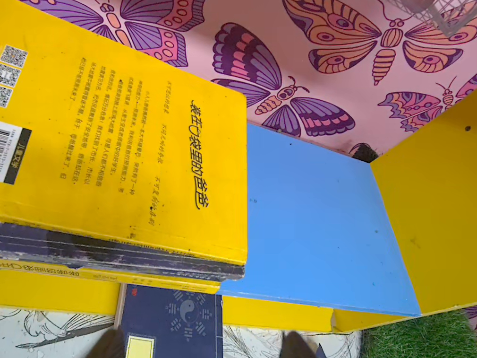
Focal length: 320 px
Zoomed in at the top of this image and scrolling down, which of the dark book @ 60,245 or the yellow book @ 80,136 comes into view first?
the yellow book
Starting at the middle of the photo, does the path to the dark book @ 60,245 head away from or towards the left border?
towards
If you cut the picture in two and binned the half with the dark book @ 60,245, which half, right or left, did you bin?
left
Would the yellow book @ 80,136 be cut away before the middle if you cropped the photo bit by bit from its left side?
yes
